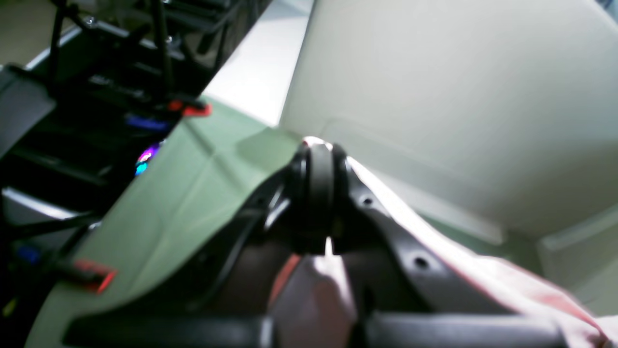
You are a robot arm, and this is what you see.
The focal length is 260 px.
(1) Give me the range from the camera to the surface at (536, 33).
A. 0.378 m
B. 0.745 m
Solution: A
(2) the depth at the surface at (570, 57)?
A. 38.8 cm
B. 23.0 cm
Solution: A
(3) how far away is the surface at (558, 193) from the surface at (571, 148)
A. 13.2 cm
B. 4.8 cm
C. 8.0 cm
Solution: A
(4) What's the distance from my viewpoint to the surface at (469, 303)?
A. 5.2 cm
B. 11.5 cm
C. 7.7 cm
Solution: A
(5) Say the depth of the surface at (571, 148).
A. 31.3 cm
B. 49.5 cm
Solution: B
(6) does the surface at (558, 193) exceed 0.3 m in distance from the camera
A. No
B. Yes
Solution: B
